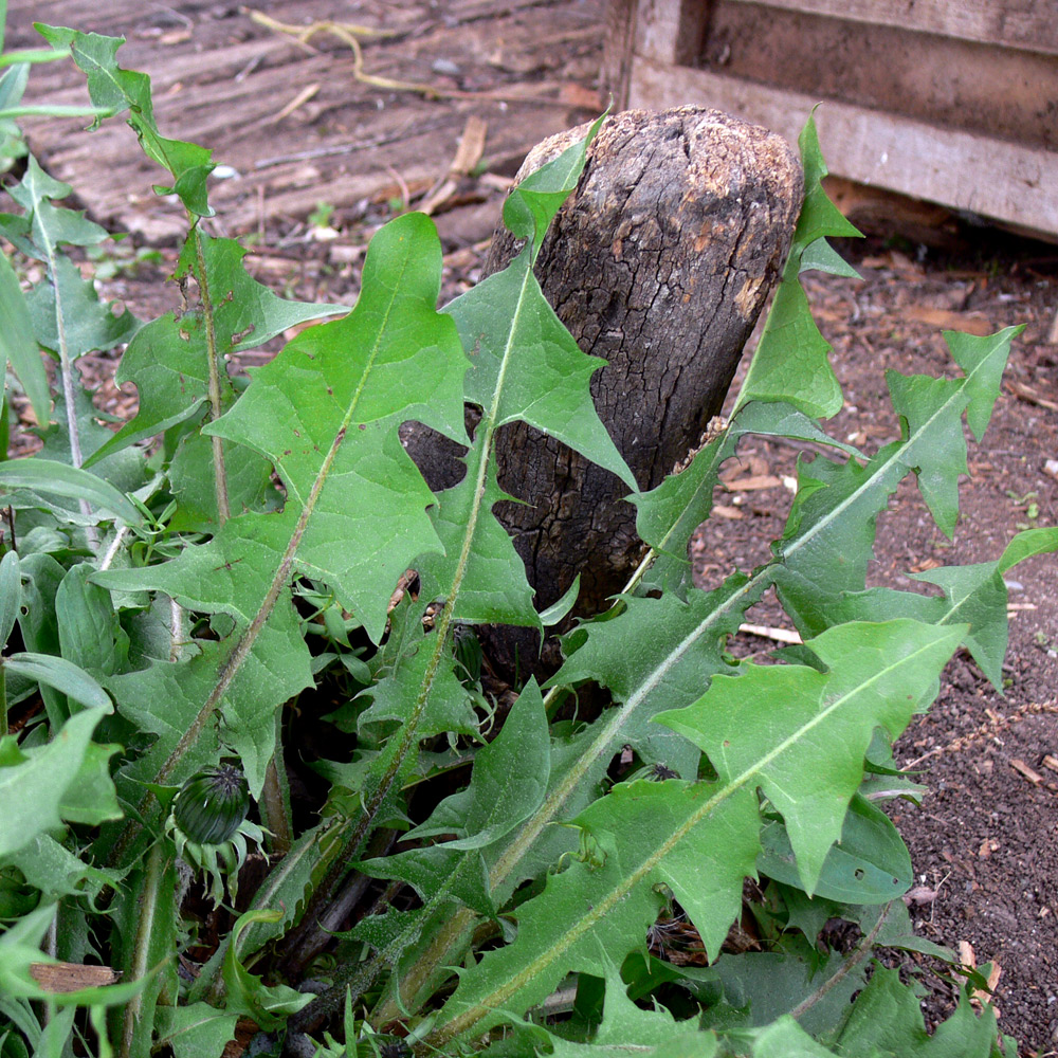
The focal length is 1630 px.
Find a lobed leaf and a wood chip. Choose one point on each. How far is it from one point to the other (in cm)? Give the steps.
Lobed leaf: at (718, 816), depth ≈ 39.5 cm
Wood chip: at (71, 976), depth ≈ 37.7 cm
Gap in the image plane ≈ 15.6 cm
Depth gap = 39.5 - 37.7 = 1.8 cm
Straight-line distance = sqrt(gap in the image plane^2 + depth gap^2) = sqrt(15.6^2 + 1.8^2) = 15.7 cm
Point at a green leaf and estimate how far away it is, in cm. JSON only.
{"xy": [323, 503], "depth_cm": 41.6}
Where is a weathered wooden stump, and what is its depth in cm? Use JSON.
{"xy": [646, 318], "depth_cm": 48.0}
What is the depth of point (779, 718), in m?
0.389
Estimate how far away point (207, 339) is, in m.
0.469
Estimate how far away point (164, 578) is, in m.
0.411
